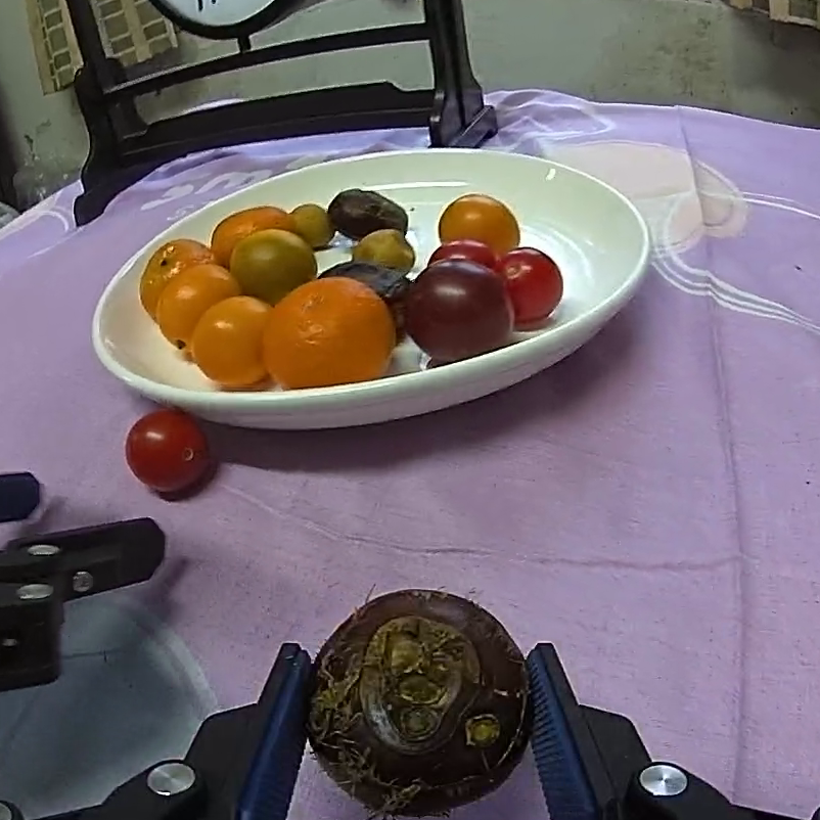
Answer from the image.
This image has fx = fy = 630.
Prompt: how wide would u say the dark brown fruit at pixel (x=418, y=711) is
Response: 3.9 centimetres

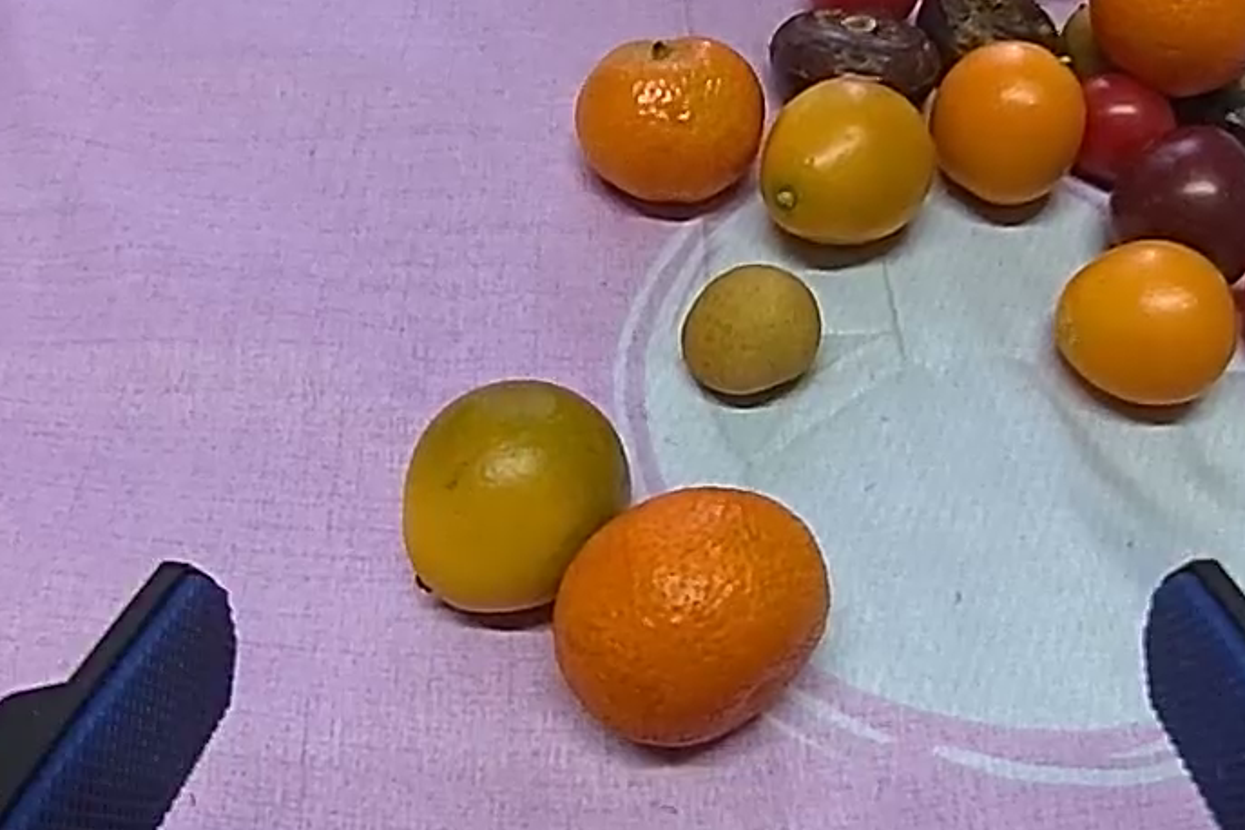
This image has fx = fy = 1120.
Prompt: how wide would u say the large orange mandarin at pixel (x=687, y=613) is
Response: 4.3 centimetres

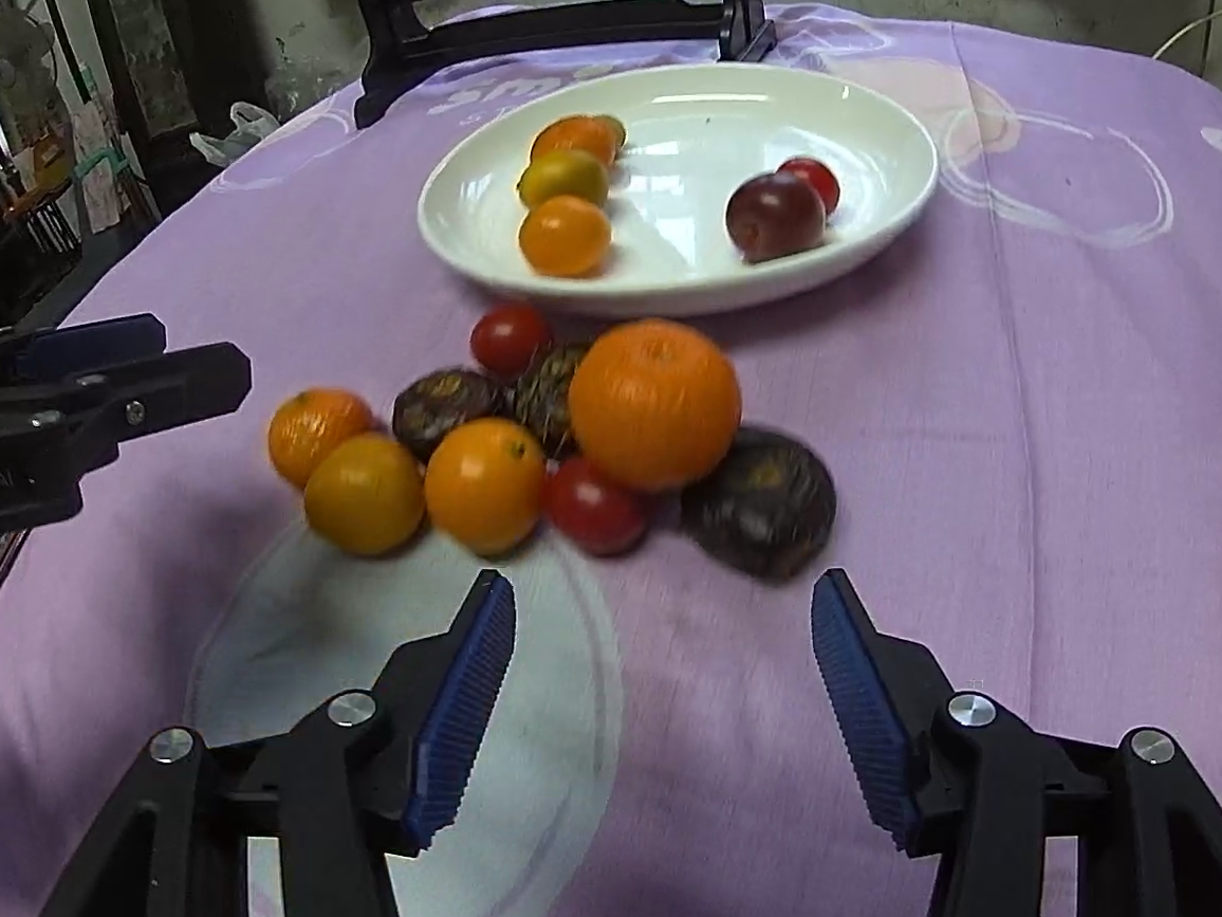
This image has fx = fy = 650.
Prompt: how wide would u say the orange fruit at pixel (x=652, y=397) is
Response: 4.5 centimetres

